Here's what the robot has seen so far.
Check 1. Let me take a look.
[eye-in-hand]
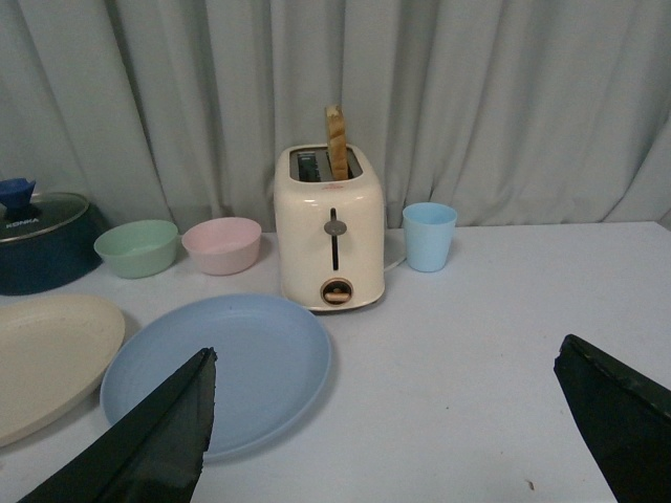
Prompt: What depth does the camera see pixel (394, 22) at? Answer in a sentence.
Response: The z-distance from the camera to pixel (394, 22) is 53.1 centimetres.

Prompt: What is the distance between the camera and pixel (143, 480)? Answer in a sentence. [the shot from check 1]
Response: Looking through the camera, pixel (143, 480) is about 6.9 centimetres away.

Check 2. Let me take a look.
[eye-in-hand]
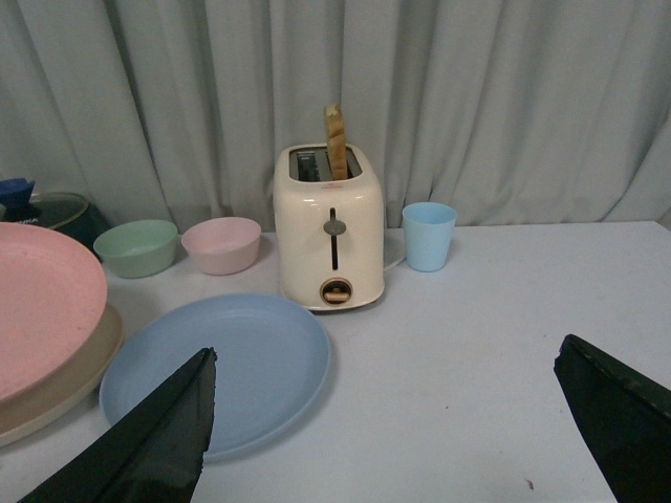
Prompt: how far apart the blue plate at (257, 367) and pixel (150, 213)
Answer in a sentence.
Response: The real-world distance between the blue plate at (257, 367) and pixel (150, 213) is approximately 37.6 centimetres.

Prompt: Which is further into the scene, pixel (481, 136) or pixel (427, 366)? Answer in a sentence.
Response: From the camera's viewpoint, the farther of pixel (481, 136) and pixel (427, 366) is pixel (481, 136).

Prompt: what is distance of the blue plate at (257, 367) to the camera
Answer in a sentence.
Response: The z-distance from the camera to the blue plate at (257, 367) is 45.2 centimetres.

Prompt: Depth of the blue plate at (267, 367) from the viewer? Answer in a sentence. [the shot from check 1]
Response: Seen from the camera, the blue plate at (267, 367) lies at a depth of 45.2 centimetres.

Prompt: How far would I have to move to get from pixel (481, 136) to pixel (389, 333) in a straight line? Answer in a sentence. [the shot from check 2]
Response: The actual distance between pixel (481, 136) and pixel (389, 333) is close to 33.9 centimetres.

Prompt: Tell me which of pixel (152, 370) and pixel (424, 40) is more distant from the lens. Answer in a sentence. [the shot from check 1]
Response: For pixel (152, 370) versus pixel (424, 40), the deeper object is pixel (424, 40).

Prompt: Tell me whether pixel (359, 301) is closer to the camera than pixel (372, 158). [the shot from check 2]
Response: yes

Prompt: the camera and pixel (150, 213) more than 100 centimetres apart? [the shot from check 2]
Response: no

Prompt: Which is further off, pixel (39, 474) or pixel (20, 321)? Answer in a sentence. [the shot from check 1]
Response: As for pixel (39, 474) and pixel (20, 321), the farther away is pixel (20, 321).

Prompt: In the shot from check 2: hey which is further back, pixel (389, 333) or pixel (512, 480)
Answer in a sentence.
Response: Between pixel (389, 333) and pixel (512, 480), the object deeper in the scene is pixel (389, 333).

